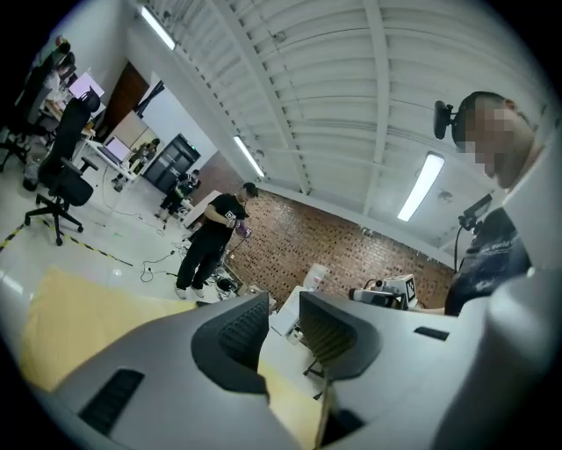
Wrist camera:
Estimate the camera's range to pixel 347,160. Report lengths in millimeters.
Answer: That's 1962 millimeters.
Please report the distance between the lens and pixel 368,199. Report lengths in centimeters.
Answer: I'd estimate 218 centimeters.
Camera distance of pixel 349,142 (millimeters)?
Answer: It's roughly 1657 millimeters from the lens.
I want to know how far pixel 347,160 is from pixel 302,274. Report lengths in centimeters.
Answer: My estimate is 223 centimeters.
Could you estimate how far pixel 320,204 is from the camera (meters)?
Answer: Its depth is about 3.07 meters.
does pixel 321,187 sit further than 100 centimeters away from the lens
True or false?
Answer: true
